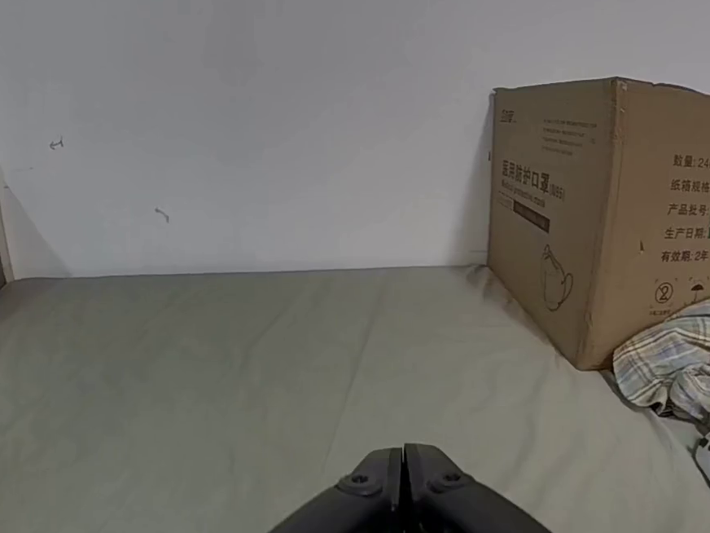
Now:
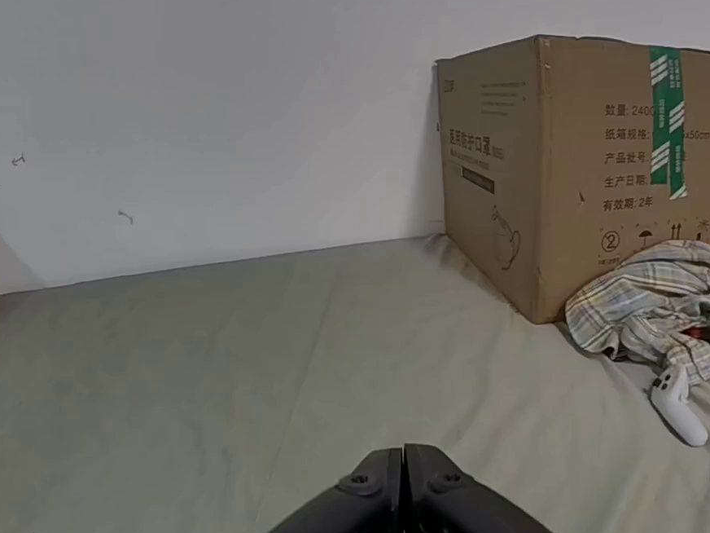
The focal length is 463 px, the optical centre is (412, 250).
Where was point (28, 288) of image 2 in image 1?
[54, 276]
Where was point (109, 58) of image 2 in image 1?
[156, 55]
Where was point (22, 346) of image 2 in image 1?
[36, 327]
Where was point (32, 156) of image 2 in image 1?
[70, 143]
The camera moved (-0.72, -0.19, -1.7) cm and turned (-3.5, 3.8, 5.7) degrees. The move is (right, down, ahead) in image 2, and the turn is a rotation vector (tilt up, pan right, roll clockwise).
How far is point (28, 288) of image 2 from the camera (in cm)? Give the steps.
Same point in image 1: (54, 276)
Lens distortion: too large to triangulate
Depth ≈ 112.2 cm
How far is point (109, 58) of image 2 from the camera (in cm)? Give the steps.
Same point in image 1: (156, 55)
Lens distortion: too large to triangulate
Depth ≈ 100.5 cm
